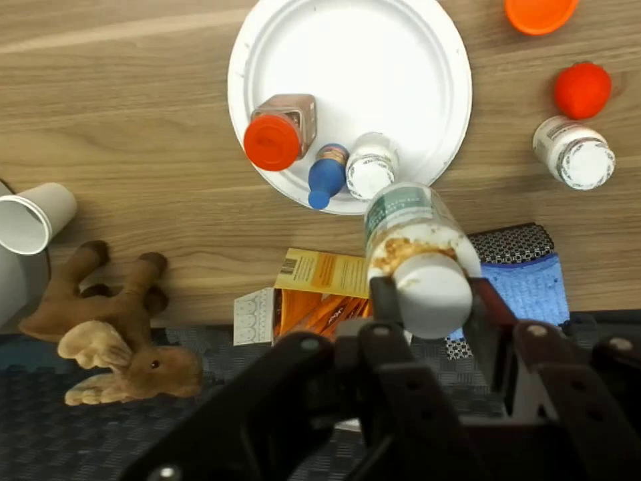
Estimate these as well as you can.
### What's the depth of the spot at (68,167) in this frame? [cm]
53 cm

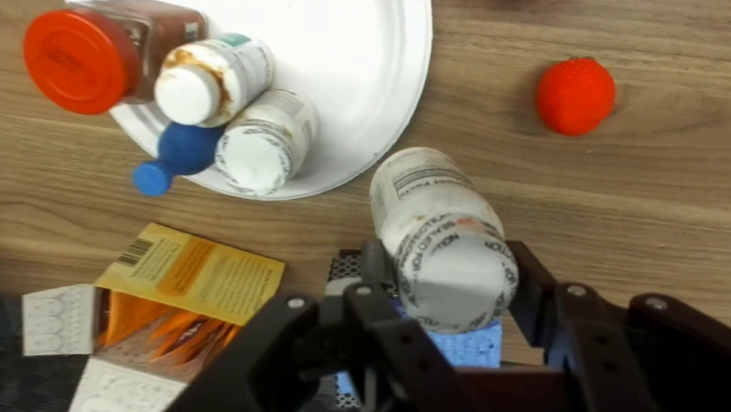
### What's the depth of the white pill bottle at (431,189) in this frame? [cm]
16 cm

